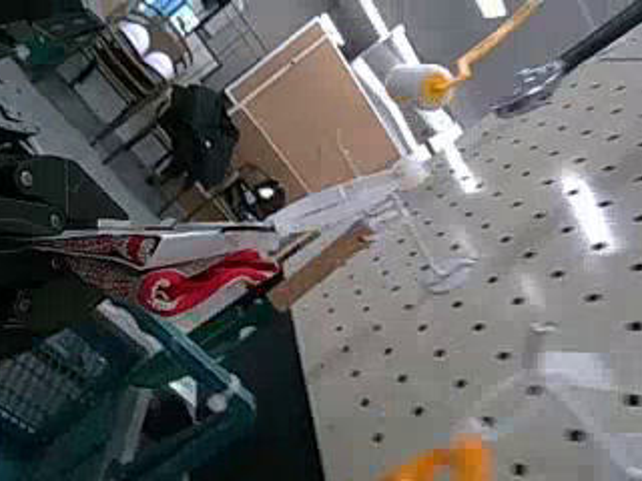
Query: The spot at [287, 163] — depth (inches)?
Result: Roughly 142.3 in from the viewpoint.
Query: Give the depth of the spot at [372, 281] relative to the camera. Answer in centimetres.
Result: Looks like 43.7 cm.
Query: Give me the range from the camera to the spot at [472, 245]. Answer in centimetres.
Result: Somewhere near 37.6 cm.
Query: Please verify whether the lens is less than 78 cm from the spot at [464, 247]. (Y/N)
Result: Y.
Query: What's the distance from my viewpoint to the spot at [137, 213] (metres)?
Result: I'd estimate 2.862 m.
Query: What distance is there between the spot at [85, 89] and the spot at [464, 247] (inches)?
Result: About 136.8 in apart.
